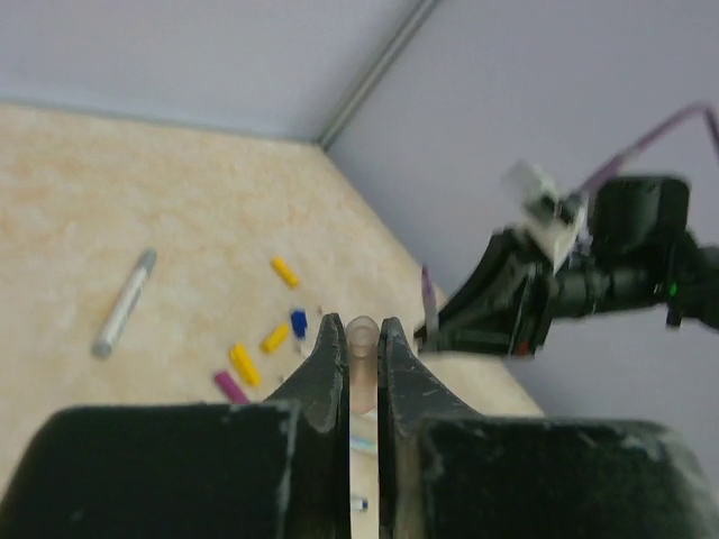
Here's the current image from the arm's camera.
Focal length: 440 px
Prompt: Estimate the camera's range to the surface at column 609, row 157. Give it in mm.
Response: Approx. 670 millimeters

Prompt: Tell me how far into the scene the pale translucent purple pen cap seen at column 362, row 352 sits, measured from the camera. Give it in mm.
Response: Approx. 110 millimeters

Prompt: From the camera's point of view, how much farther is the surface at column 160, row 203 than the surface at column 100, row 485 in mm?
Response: Approx. 445 millimeters

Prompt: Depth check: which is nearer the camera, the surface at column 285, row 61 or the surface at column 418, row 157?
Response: The surface at column 285, row 61

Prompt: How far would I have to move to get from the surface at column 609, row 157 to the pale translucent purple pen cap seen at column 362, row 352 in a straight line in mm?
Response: Approx. 703 millimeters

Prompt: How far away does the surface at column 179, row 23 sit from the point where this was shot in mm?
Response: Approx. 521 millimeters

